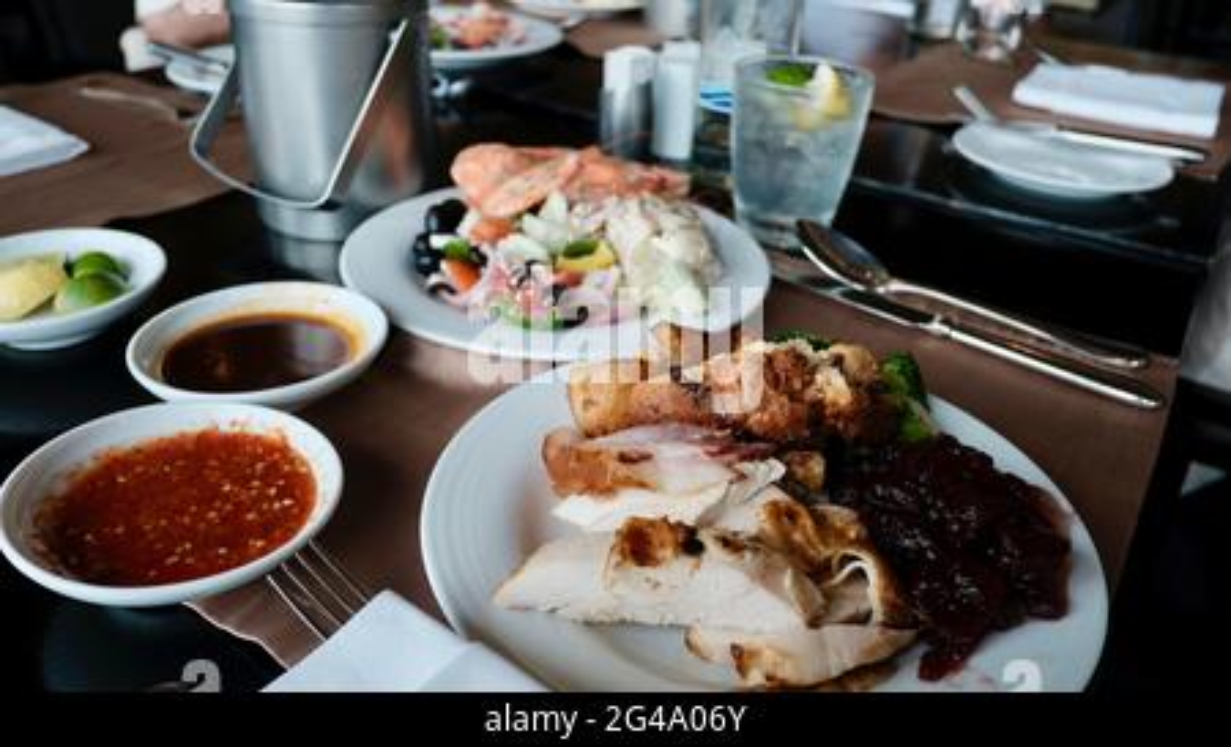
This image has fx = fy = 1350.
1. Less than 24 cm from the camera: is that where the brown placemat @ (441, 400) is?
No.
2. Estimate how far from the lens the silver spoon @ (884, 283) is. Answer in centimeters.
About 68.6 cm.
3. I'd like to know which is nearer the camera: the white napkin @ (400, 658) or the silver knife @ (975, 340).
The white napkin.
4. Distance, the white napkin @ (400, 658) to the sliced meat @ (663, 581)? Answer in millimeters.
About 92 mm.
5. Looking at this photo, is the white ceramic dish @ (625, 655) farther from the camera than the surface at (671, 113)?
No.
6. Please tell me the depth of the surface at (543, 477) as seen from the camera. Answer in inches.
About 20.6 in.
